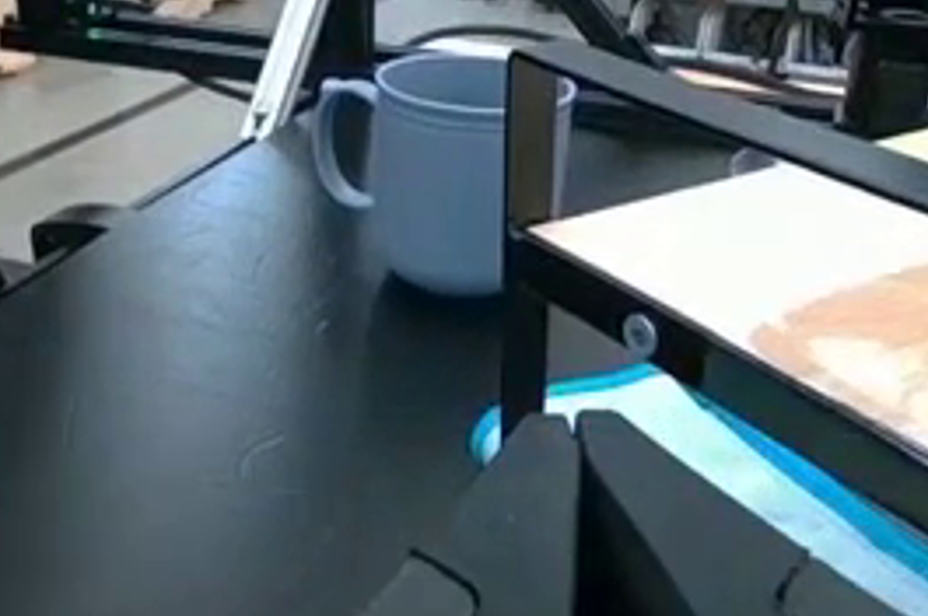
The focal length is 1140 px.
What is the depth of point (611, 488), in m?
0.085
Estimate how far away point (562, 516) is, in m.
0.080
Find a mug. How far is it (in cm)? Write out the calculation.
Location: (432, 201)
Opposite edges: (409, 57), (409, 281)
Size in the image = 281 - 57 = 224 px
Actual size ≈ 10.2 cm
Depth = focal length * actual size / size in the image = 1140 * 10.2 / 224 = 51.9 cm
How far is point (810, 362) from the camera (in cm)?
16.7
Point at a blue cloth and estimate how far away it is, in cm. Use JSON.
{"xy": [782, 488], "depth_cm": 36.5}
